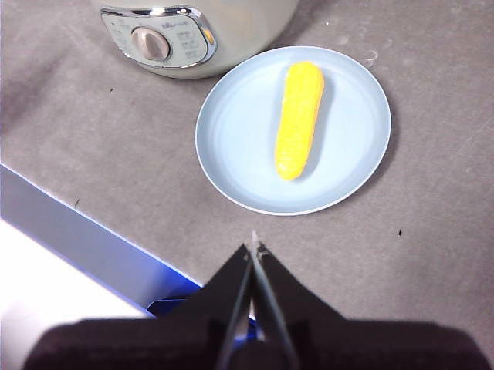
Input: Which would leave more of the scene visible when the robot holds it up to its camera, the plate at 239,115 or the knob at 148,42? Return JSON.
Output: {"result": "the knob"}
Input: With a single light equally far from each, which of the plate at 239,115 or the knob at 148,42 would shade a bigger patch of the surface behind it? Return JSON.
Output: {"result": "the plate"}
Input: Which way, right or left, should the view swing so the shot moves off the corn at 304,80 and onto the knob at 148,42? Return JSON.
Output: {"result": "left"}
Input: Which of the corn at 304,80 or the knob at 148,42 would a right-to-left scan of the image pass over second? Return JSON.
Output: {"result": "the knob"}
